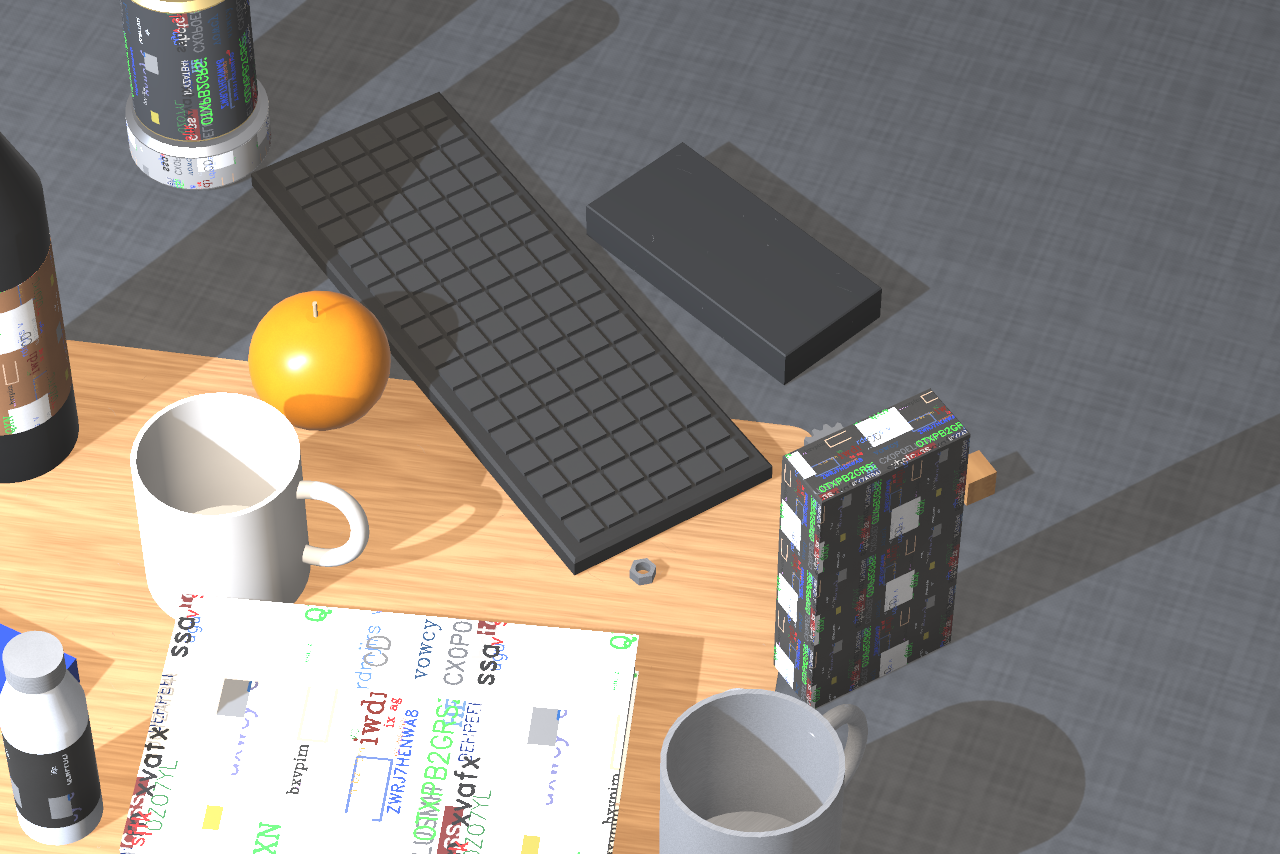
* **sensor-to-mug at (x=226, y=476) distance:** 7.2 feet
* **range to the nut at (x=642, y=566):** 7.2 feet
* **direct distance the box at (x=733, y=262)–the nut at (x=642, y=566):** 0.7 feet
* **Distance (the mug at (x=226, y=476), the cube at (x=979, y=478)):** 1.4 feet
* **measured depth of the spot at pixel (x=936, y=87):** 8.0 feet
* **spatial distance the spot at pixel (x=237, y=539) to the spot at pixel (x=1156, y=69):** 2.3 feet
